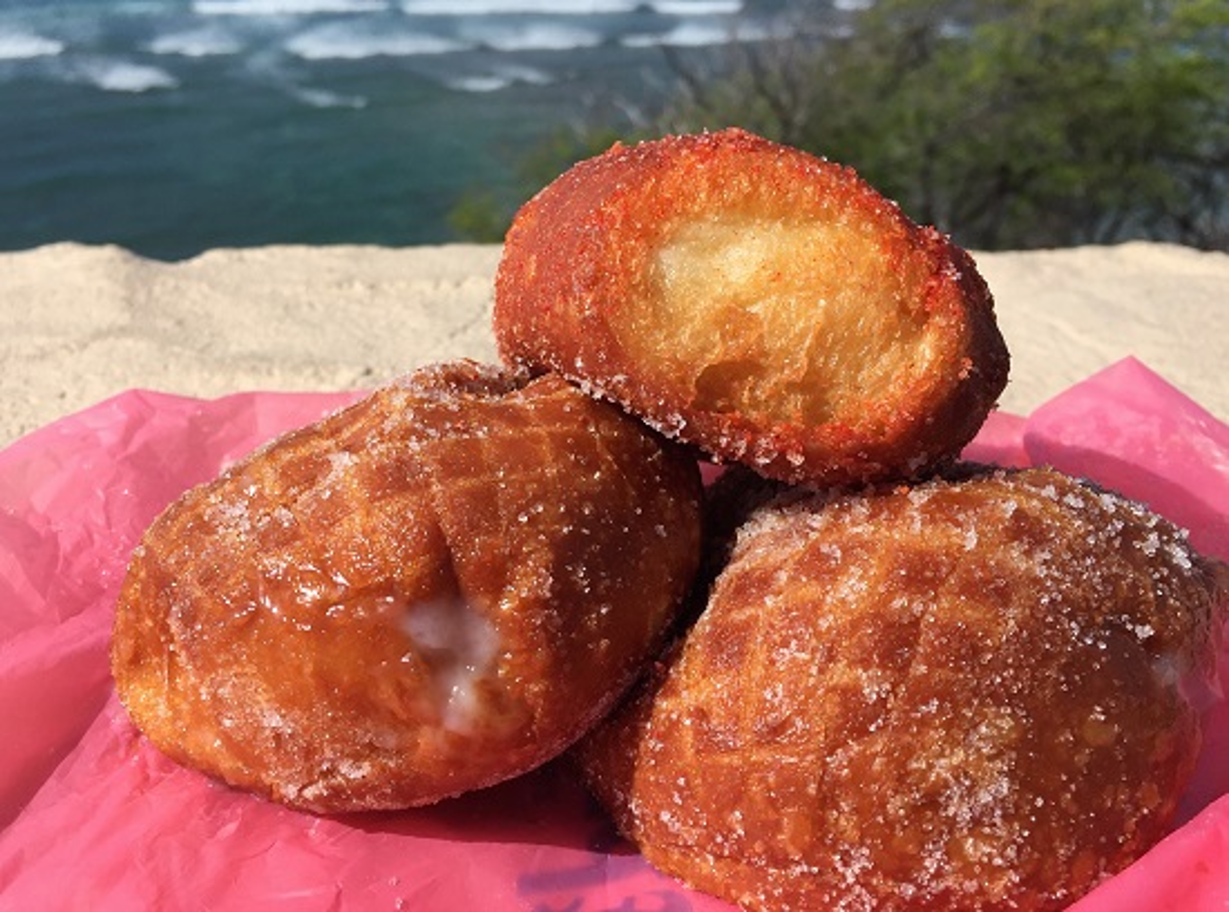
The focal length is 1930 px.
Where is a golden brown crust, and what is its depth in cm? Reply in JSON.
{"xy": [407, 593], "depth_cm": 27.9}
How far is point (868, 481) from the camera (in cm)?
28.7
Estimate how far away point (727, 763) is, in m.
0.281
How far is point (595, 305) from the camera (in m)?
0.283
